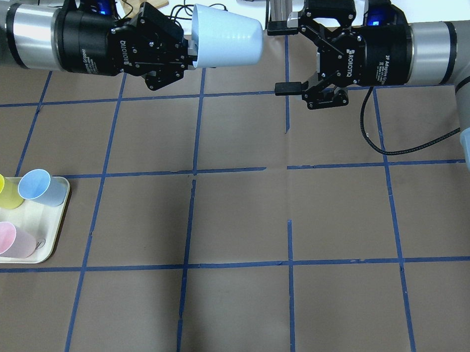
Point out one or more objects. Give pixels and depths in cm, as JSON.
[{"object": "pink plastic cup", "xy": [0, 238], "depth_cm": 80.1}, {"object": "cream plastic tray", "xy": [40, 212], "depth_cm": 86.7}]
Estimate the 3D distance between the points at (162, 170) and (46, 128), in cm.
38.3
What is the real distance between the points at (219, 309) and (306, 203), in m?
0.310
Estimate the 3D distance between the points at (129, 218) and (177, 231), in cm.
12.7
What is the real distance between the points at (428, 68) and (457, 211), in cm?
51.0
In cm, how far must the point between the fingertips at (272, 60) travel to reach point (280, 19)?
5.8
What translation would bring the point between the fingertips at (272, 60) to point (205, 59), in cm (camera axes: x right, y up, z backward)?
-8.1, -0.9, 3.3
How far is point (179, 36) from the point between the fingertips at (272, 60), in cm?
12.1
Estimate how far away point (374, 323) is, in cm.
72.2
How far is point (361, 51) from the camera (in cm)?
41.7
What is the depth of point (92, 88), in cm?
103.1
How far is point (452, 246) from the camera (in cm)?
78.1
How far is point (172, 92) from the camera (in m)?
1.000
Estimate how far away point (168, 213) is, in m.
0.852
